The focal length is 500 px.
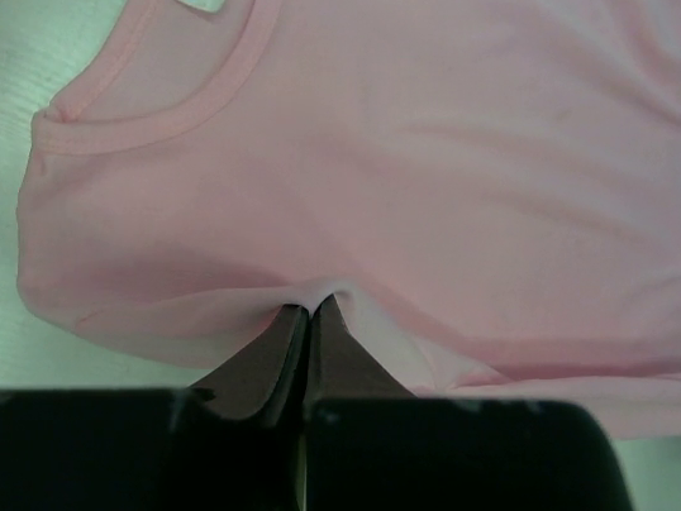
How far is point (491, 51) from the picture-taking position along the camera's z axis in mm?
321

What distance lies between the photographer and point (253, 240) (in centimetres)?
27.8

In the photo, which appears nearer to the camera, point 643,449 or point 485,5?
point 485,5

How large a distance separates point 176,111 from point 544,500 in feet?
0.823

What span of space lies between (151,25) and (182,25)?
1.5cm

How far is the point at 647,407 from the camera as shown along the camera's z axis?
426mm

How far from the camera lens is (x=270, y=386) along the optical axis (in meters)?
0.078

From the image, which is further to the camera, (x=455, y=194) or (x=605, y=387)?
(x=605, y=387)

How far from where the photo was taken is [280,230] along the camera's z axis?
0.932 ft

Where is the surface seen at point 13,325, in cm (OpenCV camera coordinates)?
(-15.2, 3.3, 22.8)

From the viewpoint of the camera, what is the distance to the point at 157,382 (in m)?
0.261

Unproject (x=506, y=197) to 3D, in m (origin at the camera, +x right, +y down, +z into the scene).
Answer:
(0.115, -0.040, 0.344)

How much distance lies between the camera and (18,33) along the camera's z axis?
21.3cm

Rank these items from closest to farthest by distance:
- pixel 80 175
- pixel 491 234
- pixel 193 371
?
1. pixel 80 175
2. pixel 193 371
3. pixel 491 234

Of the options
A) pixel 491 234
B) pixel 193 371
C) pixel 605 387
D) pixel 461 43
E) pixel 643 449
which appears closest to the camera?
pixel 193 371

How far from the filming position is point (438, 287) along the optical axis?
0.335 metres

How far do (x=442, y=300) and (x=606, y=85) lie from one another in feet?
0.677

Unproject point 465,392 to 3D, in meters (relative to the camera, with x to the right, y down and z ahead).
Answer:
(0.085, 0.094, 0.344)

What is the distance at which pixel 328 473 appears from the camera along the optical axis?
0.099 ft

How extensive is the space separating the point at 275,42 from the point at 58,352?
0.191 m

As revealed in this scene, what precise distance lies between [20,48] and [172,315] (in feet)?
0.454

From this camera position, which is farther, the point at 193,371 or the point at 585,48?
the point at 585,48

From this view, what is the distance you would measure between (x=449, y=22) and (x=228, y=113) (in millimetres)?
152
